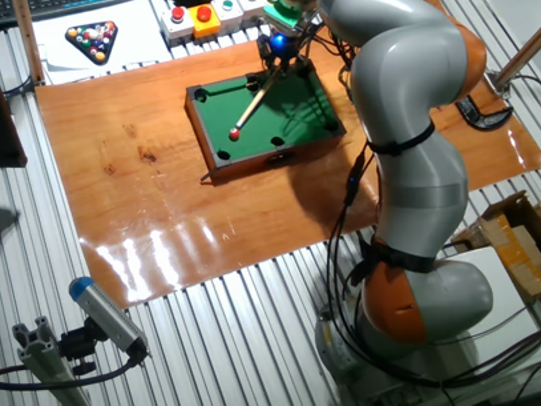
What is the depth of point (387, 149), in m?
0.947
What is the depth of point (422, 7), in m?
0.995
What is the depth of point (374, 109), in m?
0.922
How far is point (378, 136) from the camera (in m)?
0.946
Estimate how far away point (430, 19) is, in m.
0.969
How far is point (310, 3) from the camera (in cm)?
127.2
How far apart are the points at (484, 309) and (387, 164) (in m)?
0.287
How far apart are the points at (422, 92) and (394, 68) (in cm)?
5.7
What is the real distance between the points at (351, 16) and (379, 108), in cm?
20.4
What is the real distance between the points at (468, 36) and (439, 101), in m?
0.113
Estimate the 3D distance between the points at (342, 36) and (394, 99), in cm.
21.6
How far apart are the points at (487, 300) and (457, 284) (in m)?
0.063
